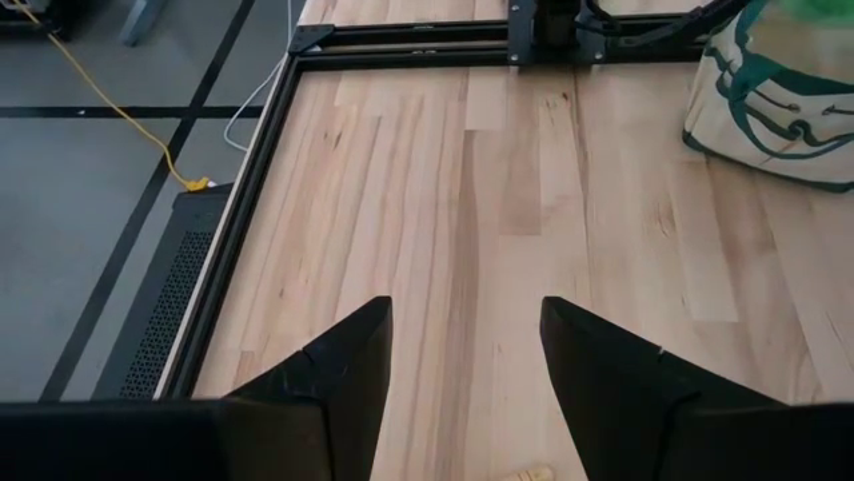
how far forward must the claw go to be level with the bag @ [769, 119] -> Approximately 12.1 inches
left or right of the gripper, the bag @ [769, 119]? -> Right
